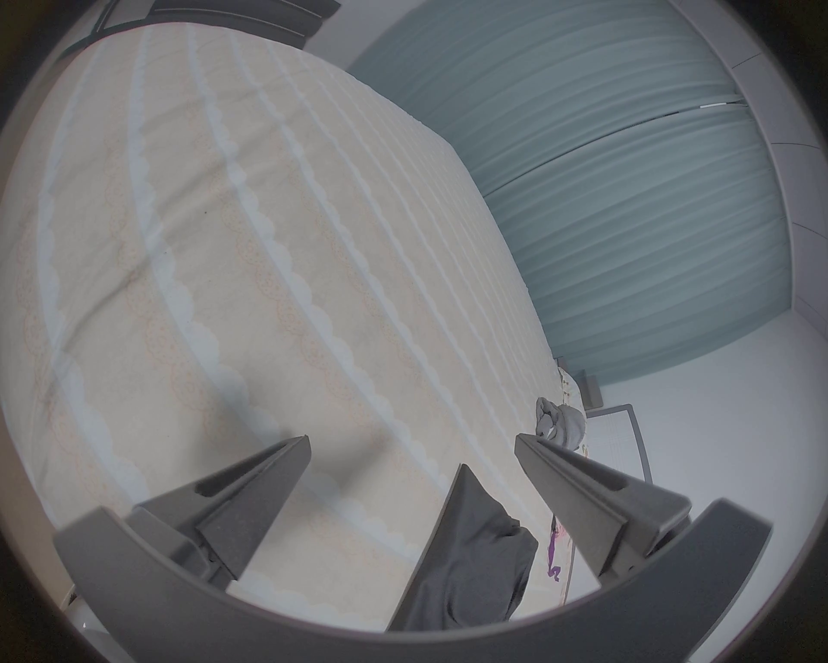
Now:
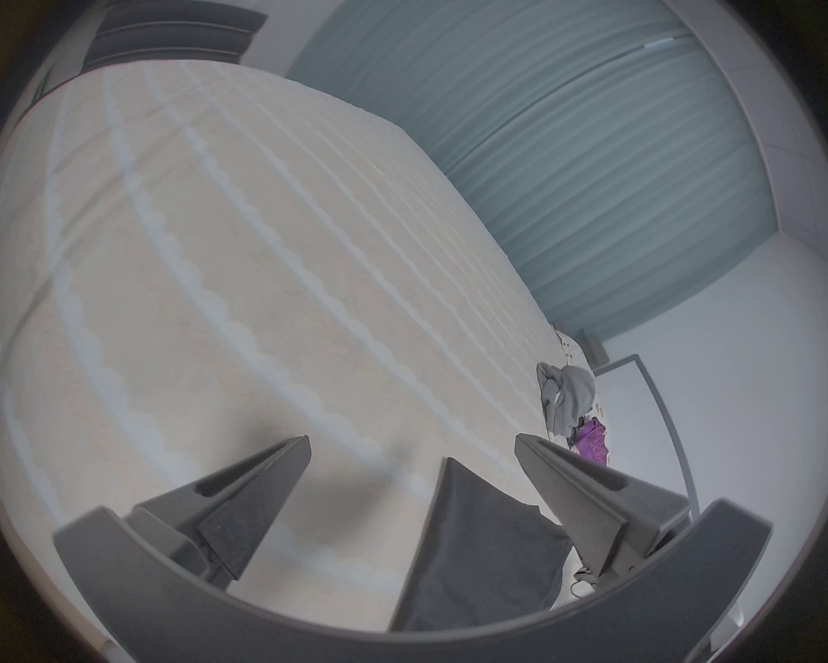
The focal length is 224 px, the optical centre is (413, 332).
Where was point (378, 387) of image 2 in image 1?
[427, 403]
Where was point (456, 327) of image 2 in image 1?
[481, 358]
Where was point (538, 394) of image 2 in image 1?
[534, 426]
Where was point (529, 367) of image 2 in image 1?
[531, 400]
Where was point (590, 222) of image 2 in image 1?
[610, 271]
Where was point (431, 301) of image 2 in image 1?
[466, 333]
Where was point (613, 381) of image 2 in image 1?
[603, 426]
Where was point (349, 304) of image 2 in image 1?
[413, 332]
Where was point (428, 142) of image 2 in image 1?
[472, 164]
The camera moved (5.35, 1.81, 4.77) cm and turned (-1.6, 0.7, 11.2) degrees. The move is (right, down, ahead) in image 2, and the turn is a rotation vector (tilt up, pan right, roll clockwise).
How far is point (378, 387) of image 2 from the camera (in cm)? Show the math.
In image 1: (427, 403)
Lens distortion: small
Without the rotation = (427, 403) rotated by (1.6, -0.7, -11.2) degrees = (437, 392)
Shift in x = 437 - 378 = 59 px
Pixels from centre = 437 - 413 = 24 px
Depth = (focal length × move right - pixels from centre × move ahead) / shift = (224 × 5.35 - 24 × 4.77) / 59 = (1198.4 - 114.48) / 59 = 1083.92 / 59 = 18.4 cm
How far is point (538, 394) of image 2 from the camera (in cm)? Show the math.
In image 1: (534, 426)
Lens distortion: too large to triangulate
Estimated depth ≈ 47.4 cm
